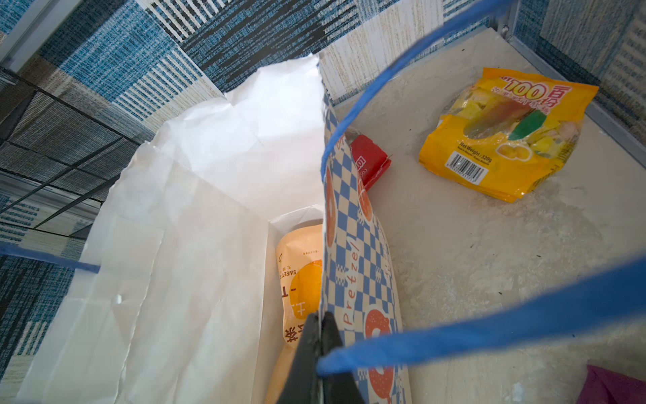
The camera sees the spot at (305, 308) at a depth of 309 millimetres.
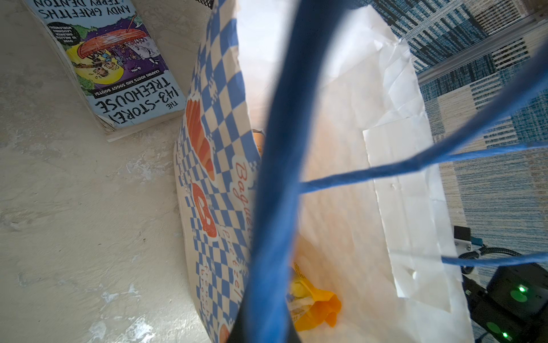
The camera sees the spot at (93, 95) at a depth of 256 millimetres.
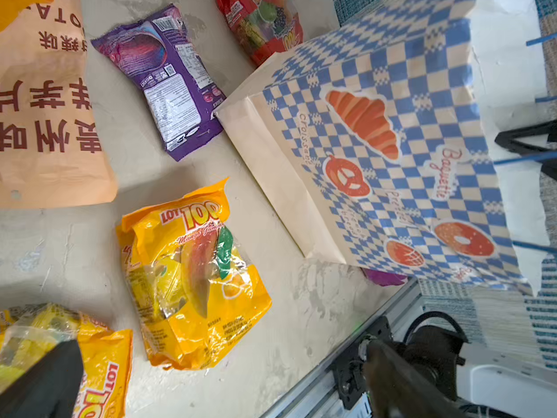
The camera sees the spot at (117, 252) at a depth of 289 millimetres.
